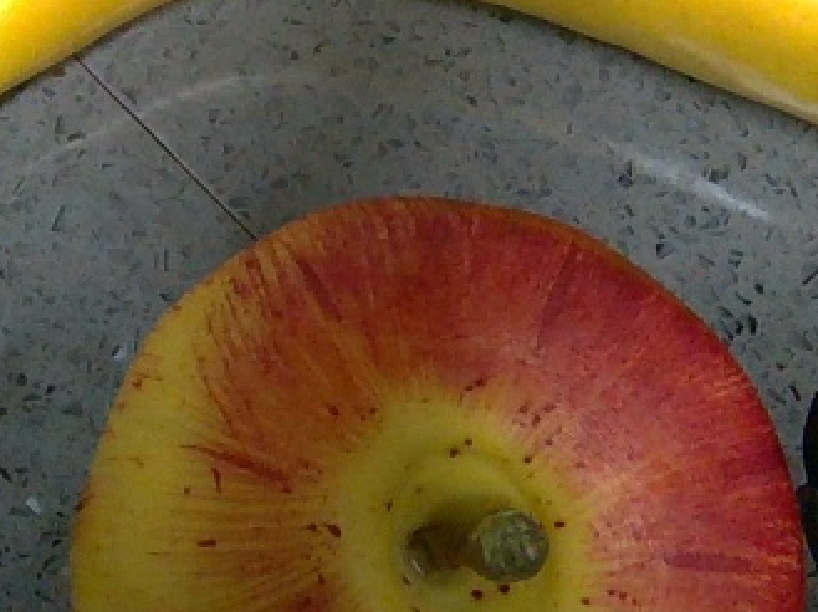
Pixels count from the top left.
how far the apple seen at (446,508) from gripper fingers
Answer:
1.8 cm.
